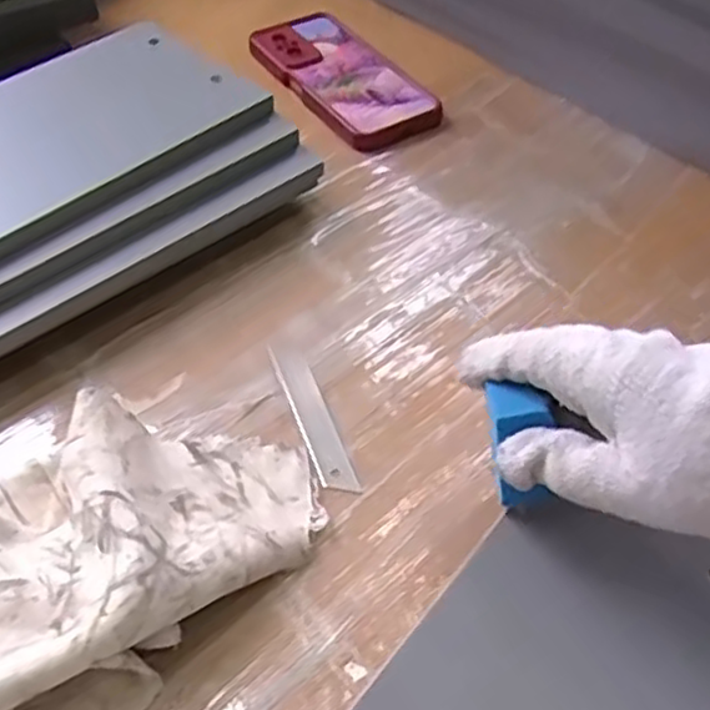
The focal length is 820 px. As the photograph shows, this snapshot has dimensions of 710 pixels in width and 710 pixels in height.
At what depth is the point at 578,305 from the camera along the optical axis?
50.4 cm

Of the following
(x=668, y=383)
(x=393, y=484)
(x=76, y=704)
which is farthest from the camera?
(x=393, y=484)

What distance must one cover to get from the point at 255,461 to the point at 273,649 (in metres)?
0.097

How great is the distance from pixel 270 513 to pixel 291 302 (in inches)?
5.78

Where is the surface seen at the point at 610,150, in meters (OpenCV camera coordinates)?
(0.186, -0.149, 0.603)

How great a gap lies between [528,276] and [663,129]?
203 millimetres

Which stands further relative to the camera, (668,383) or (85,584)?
(85,584)

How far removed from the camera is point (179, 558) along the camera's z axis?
34.0 centimetres

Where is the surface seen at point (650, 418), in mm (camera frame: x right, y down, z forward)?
(106, 23, 293)

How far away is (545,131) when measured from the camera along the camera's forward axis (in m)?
0.607

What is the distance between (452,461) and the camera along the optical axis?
1.377 feet

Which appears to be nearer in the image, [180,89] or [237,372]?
[237,372]

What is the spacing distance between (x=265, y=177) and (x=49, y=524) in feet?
0.886

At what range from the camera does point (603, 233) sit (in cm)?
55.6

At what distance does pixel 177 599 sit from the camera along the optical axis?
32.8cm

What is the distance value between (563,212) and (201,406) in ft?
0.955

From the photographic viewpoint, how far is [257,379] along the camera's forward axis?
0.453 metres

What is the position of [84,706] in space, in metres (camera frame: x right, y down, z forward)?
(-0.111, 0.145, 0.330)

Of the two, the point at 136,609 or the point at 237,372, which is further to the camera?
the point at 237,372

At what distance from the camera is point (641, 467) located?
0.973ft

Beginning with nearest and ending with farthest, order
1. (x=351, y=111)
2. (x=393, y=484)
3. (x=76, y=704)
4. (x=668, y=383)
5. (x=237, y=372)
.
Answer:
(x=668, y=383) < (x=76, y=704) < (x=393, y=484) < (x=237, y=372) < (x=351, y=111)

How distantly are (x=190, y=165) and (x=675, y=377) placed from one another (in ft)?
1.206

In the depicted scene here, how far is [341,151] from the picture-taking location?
602 mm
